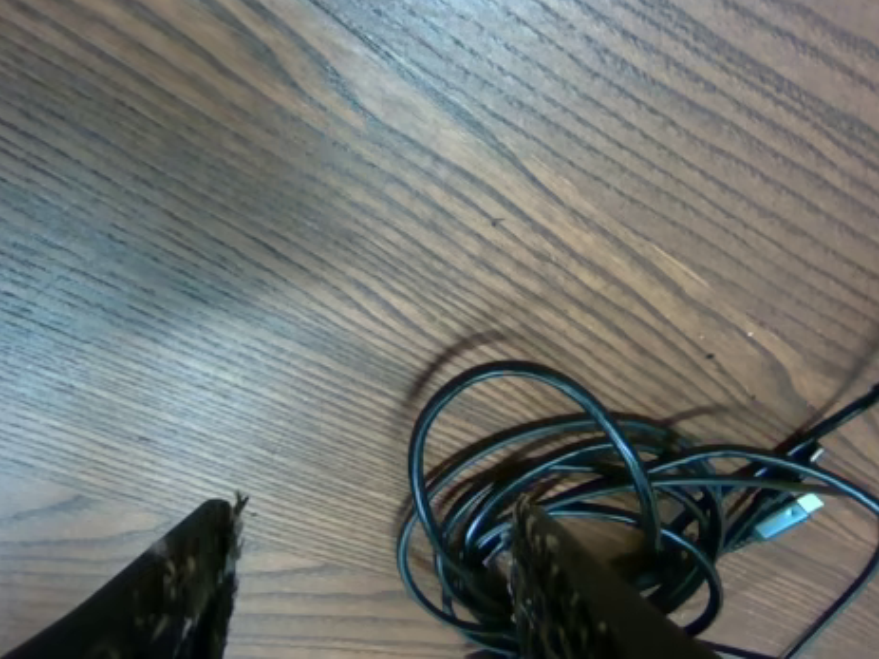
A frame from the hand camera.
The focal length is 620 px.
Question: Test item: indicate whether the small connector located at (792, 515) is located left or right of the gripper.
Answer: Right.

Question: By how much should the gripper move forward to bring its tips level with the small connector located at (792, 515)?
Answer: 130mm.

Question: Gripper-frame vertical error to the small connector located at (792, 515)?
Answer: 121mm down.

